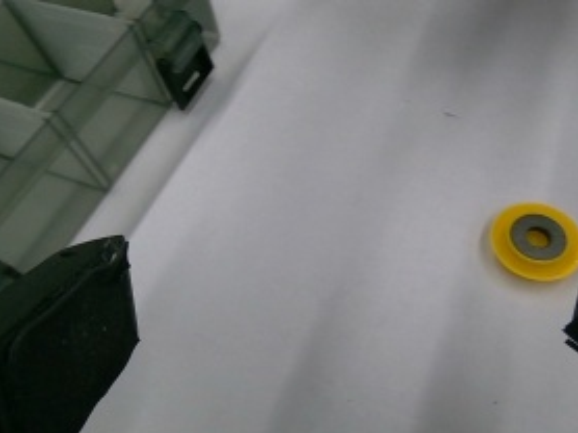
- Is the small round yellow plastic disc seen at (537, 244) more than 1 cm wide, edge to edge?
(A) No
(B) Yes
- (B) Yes
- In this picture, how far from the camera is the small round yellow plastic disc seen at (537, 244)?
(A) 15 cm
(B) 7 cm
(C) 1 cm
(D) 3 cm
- (A) 15 cm
